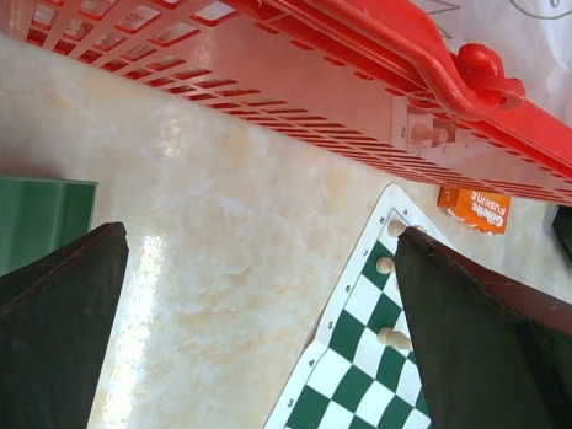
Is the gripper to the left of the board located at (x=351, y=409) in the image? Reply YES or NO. YES.
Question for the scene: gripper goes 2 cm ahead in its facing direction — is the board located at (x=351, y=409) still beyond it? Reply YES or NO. YES.
